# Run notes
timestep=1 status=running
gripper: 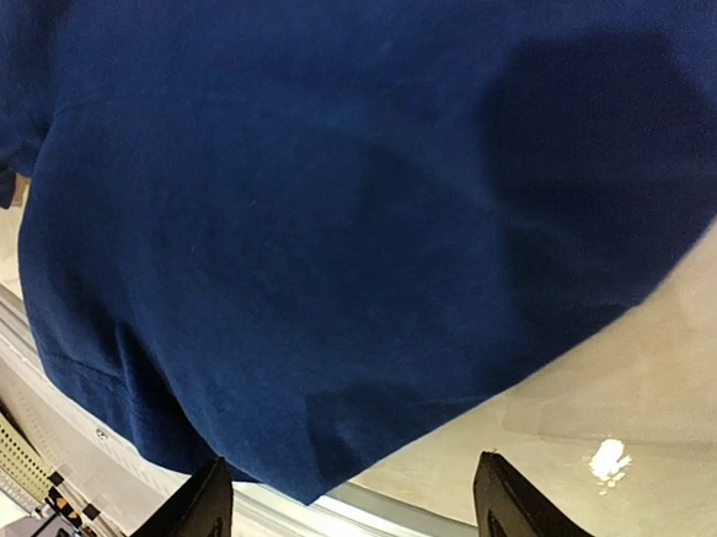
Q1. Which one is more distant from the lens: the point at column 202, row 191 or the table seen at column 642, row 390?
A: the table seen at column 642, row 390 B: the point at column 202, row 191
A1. B

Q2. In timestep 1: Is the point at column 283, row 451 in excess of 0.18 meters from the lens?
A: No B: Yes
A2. A

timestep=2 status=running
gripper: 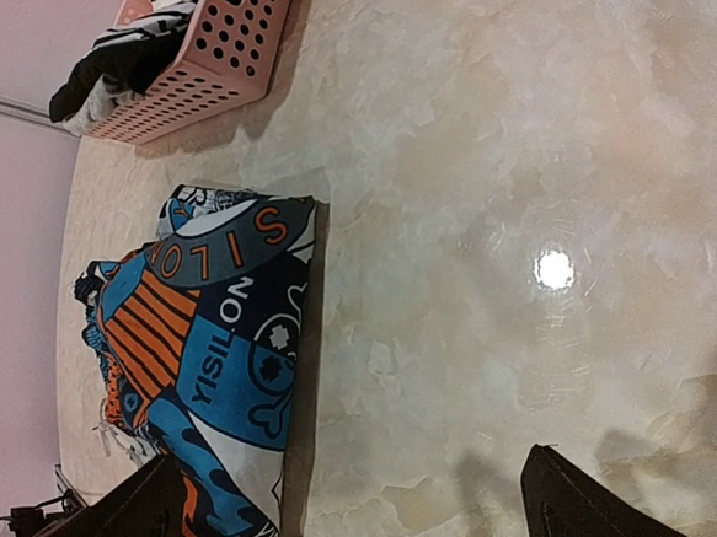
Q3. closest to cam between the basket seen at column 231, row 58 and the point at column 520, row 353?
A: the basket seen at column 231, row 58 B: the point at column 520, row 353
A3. B

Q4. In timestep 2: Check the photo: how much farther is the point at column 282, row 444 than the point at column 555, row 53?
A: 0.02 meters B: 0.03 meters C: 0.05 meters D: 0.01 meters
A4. C

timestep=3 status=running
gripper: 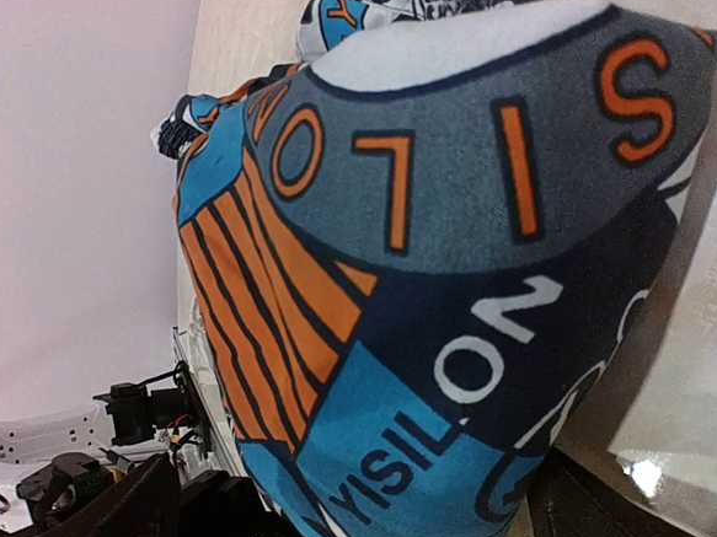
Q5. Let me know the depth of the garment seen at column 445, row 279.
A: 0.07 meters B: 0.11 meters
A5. A

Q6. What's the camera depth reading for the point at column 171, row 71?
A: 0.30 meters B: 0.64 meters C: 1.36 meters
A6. B

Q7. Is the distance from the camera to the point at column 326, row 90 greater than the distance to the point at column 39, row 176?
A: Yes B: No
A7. B

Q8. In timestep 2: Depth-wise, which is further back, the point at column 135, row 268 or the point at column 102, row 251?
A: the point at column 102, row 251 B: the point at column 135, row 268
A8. A

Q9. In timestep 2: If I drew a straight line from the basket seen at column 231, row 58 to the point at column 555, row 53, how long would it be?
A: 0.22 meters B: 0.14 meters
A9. A

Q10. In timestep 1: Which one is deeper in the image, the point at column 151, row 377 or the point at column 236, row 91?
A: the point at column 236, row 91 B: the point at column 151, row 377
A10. B

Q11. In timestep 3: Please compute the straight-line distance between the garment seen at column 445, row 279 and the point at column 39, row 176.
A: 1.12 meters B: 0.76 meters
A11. B

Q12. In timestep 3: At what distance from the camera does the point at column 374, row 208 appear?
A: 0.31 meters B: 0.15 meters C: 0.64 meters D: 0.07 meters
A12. D

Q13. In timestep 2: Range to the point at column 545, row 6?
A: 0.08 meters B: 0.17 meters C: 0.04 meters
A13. B

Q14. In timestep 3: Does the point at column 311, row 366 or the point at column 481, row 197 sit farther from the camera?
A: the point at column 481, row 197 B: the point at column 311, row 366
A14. B

